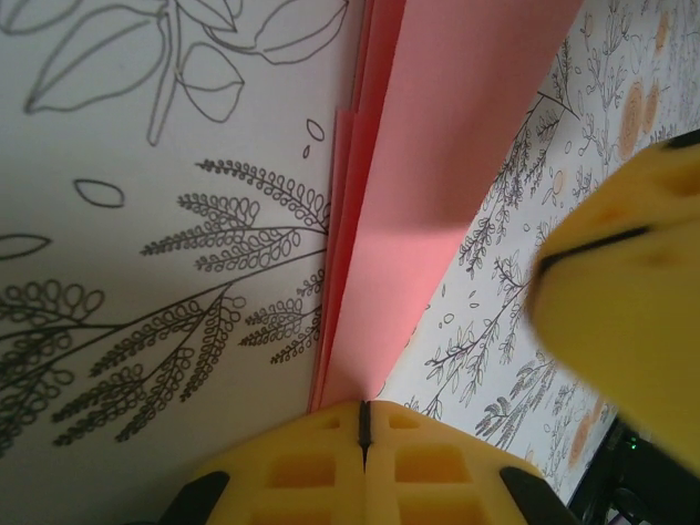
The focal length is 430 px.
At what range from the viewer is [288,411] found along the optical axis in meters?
0.08

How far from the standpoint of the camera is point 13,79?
0.04m

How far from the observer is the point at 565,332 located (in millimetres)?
62

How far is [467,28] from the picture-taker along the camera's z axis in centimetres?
7.9

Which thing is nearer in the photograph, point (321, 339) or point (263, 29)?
point (263, 29)

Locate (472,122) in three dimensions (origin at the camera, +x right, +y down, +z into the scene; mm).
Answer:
(25, -29, 88)

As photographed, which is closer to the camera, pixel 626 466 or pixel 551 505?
pixel 551 505

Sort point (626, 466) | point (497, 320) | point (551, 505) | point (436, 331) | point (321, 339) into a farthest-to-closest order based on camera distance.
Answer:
point (626, 466) > point (497, 320) > point (436, 331) > point (321, 339) > point (551, 505)

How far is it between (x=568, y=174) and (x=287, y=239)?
0.448 ft

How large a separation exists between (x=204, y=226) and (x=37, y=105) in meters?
0.02

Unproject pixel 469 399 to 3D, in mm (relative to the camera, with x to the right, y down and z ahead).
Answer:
(39, 45, 140)

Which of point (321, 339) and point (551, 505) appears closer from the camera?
point (551, 505)

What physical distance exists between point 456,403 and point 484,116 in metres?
0.09

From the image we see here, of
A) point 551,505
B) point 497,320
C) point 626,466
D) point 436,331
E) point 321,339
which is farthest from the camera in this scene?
point 626,466

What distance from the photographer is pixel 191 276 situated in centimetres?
6.1

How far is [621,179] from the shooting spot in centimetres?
7.3

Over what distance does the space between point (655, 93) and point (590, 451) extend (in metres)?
0.26

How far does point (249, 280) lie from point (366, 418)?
0.03m

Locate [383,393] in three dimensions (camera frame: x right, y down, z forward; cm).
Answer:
(0.8, 3.1, 10.3)

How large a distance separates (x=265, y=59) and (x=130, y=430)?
56 millimetres

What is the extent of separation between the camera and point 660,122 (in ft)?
0.88

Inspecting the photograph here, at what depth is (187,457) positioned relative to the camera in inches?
2.64

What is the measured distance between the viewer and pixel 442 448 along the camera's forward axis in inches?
2.73
